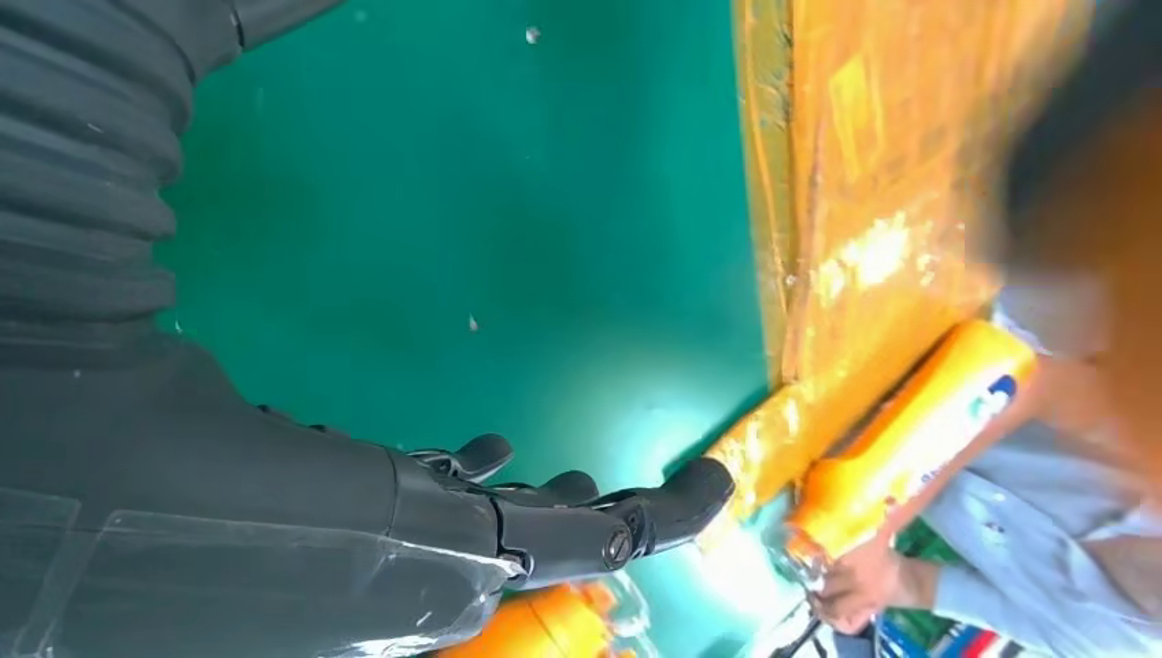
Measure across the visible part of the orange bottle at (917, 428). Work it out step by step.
Real size ≈ 26.5 cm
Opposite edges: (788, 556), (1012, 336)
Size in the image = √((1012 - 788)² + (556 - 336)²) = 314 px
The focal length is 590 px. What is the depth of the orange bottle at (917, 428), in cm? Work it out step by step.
Distance from the camera = focal length · real size / size in the image = 590 · 26.5 / 314 = 49.8 cm
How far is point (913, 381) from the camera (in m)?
0.52
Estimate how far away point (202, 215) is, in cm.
17.5
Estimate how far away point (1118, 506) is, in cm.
55.3
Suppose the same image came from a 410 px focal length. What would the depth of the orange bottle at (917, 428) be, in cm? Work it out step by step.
Distance from the camera = focal length · real size / size in the image = 410 · 26.5 / 314 = 34.6 cm
